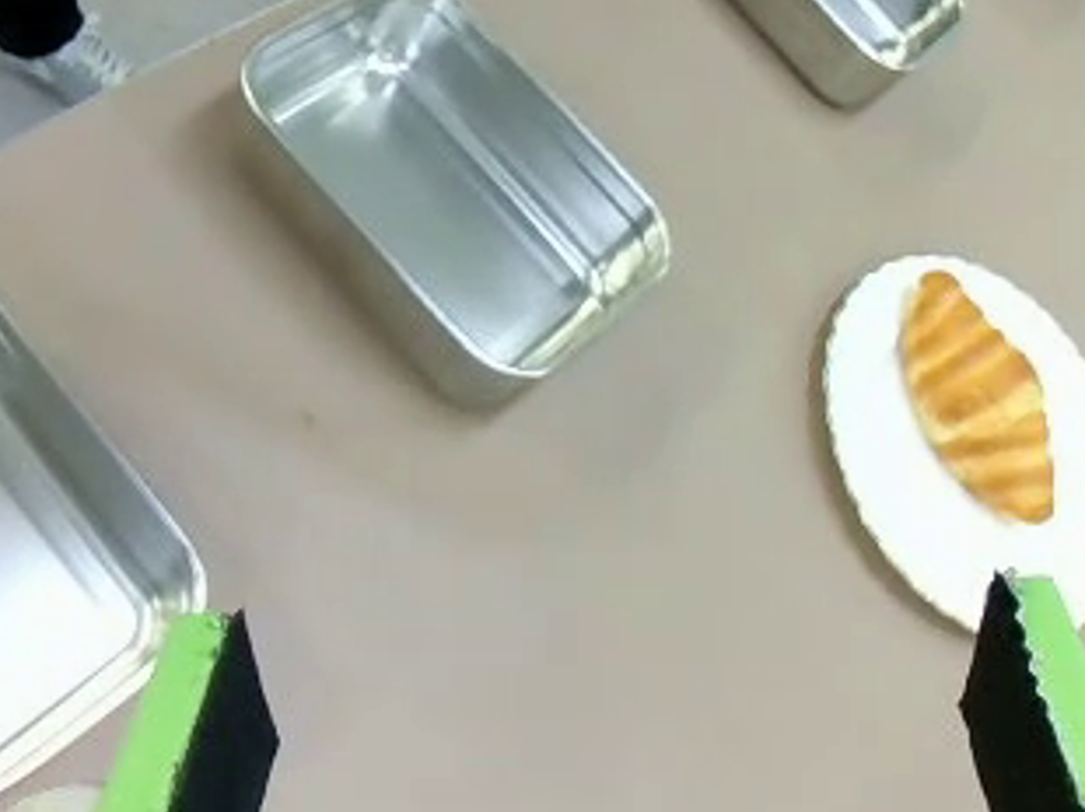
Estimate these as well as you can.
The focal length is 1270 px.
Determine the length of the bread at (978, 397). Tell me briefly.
End to end, the bread at (978, 397) spans about 14.8 cm.
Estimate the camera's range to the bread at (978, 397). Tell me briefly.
In this image, the depth of the bread at (978, 397) is roughly 64.3 cm.
